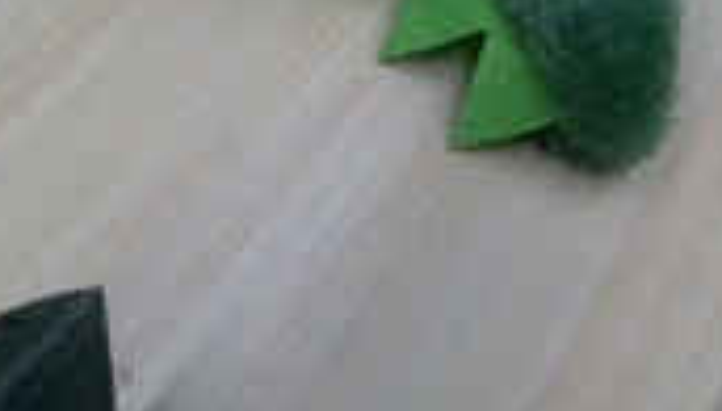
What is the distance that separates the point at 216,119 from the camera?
0.129 m

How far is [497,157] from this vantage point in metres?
0.124

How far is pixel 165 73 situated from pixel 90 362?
2.43 inches

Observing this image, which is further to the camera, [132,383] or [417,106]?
[417,106]

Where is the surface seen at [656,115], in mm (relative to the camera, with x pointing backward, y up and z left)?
(-117, 11, -38)

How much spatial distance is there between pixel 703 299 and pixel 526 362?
0.079ft

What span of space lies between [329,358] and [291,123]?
0.036 meters

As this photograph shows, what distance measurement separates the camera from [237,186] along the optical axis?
4.84 inches

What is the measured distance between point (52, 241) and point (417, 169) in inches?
1.91

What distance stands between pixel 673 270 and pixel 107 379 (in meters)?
0.070

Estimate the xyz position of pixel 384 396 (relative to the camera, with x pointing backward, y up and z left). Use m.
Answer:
(-0.106, -0.023, -0.003)

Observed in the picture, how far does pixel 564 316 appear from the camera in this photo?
111 millimetres

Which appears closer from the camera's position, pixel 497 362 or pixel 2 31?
pixel 497 362

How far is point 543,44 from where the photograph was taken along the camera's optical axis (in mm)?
118

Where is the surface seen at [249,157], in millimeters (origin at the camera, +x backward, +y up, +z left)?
(-125, 6, 15)

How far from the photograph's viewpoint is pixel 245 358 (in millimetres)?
109

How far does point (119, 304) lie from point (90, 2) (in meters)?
0.052

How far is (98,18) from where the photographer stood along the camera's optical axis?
0.140m

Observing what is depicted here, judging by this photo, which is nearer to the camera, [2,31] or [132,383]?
[132,383]

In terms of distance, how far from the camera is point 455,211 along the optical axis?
0.120 meters

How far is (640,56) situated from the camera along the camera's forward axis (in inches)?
4.55
